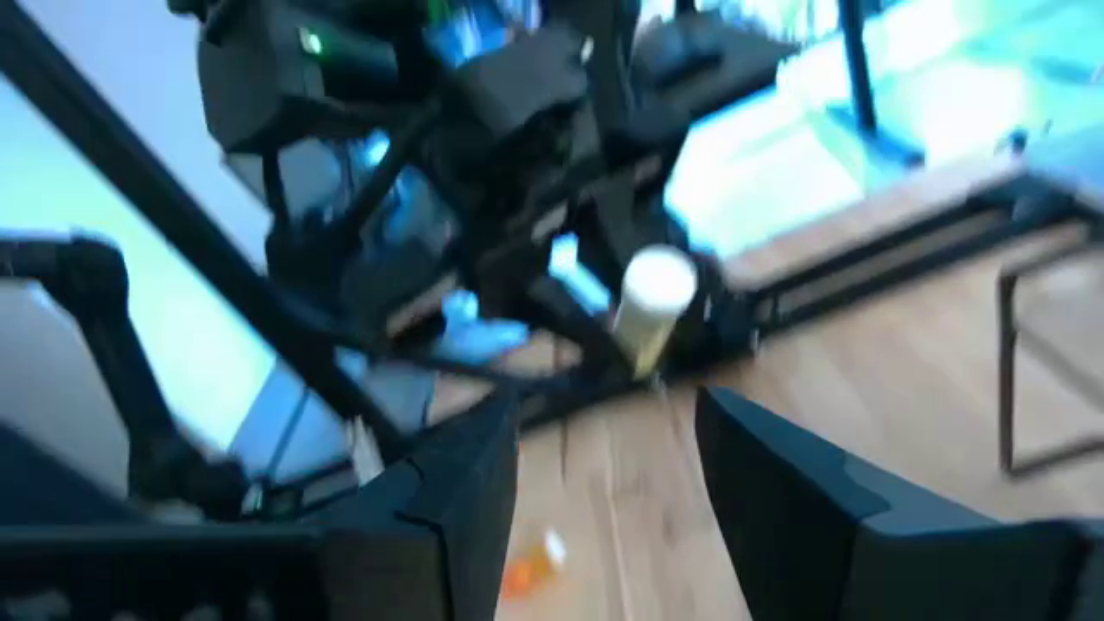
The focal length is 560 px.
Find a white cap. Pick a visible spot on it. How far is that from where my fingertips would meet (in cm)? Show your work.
Where the fingertips would meet: at (617, 405), depth ≈ 10.9 cm
White cap: at (661, 275), depth ≈ 23.4 cm
Forward = object depth - fingertip depth = 23.4 - 10.9 = 12.5 cm
Right of the fingertips ≈ 3.1 cm
Down from the fingertips ≈ -3.3 cm
Total distance = √(forward² + right² + down²) = √(12.5² + 3.1² + (-3.3)²) = 13.3 cm
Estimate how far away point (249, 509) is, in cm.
68.9
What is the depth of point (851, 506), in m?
0.061
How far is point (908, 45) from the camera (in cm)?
283.0
